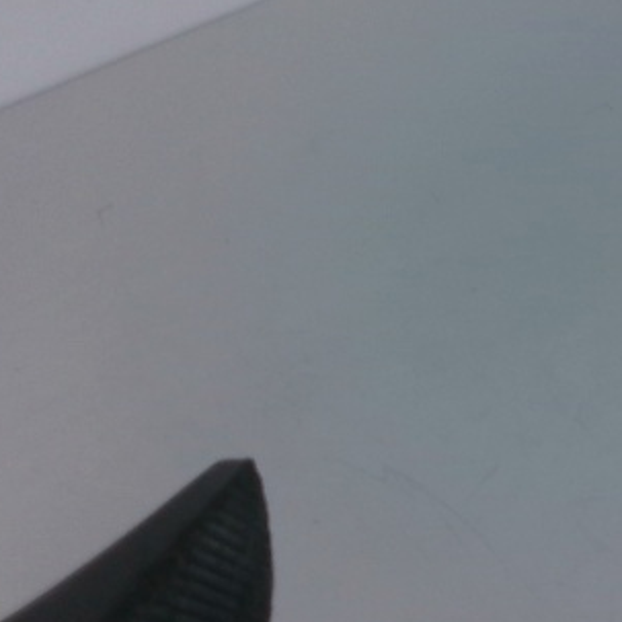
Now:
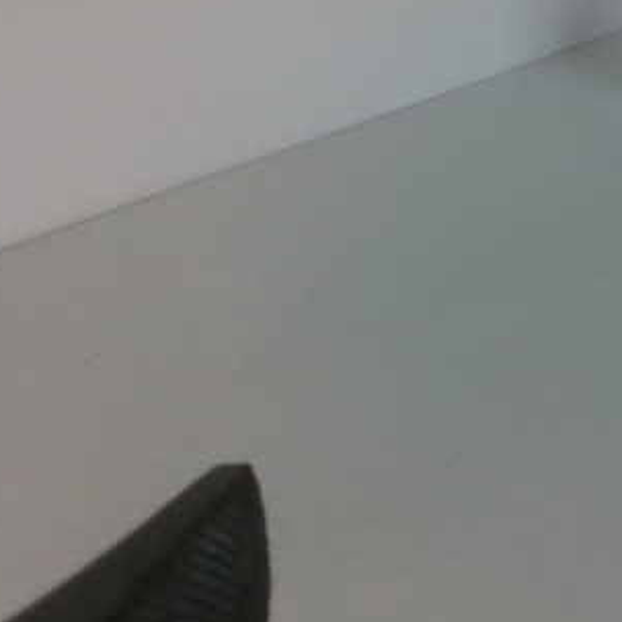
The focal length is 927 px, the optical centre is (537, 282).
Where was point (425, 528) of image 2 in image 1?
[451, 356]
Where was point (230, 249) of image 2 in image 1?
[233, 96]
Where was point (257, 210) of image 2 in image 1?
[256, 55]
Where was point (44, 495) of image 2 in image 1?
[75, 340]
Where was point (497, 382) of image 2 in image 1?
[512, 217]
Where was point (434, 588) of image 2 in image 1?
[462, 410]
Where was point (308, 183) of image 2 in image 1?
[306, 26]
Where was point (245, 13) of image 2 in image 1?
out of view
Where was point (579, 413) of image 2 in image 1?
[595, 243]
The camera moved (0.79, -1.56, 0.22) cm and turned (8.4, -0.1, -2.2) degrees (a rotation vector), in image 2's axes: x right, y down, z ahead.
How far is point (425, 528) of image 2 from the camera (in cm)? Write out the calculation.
In image 1: (451, 356)
Lens distortion: small
With the camera's turn undone = (451, 356) rotated by (-8.4, 0.1, 2.2) degrees = (445, 492)
Parallax in y = 492 - 528 = -36 px
Pixels from centre = 492 - 282 = 210 px
Depth = (focal length * move down - pixels from centre * move ahead) / parallax = (927 * (-1.56) - 210 * 0.22) / (-36) = (-1446.12 - 46.2) / (-36) = -1492.32 / (-36) = 41.5 cm
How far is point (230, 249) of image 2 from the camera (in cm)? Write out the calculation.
In image 1: (233, 96)
Lens distortion: small
With the camera's turn undone = (233, 96) rotated by (-8.4, 0.1, 2.2) degrees = (245, 223)
Parallax in y = 223 - 249 = -26 px
Pixels from centre = 223 - 282 = -59 px
Depth = (focal length * move down - pixels from centre * move ahead) / parallax = (927 * (-1.56) - (-59) * 0.22) / (-26) = (-1446.12 - (-12.98)) / (-26) = -1433.14 / (-26) = 55.1 cm
